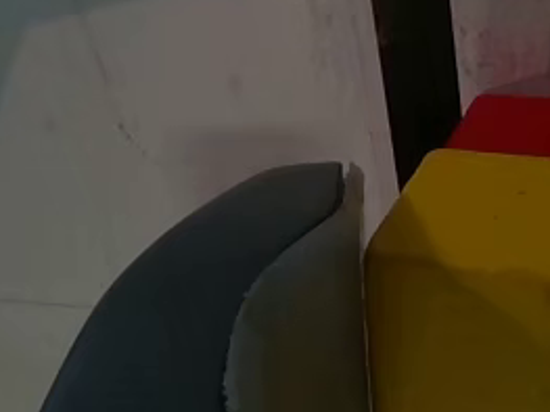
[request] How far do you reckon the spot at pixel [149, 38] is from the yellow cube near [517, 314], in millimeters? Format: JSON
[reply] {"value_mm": 136}
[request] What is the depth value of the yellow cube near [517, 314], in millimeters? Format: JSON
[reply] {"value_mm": 109}
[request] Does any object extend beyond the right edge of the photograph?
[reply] Yes, it does.
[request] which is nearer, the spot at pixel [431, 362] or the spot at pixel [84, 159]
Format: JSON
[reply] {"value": "spot at pixel [431, 362]"}
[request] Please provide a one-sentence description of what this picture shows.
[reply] The picture is a dimly lit close-up of a dark, curved gripper finger beside a yellow block, with a red block partly visible behind it and a pale surface crossed by a black strip.
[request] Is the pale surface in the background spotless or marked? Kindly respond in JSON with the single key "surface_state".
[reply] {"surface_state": "marked"}
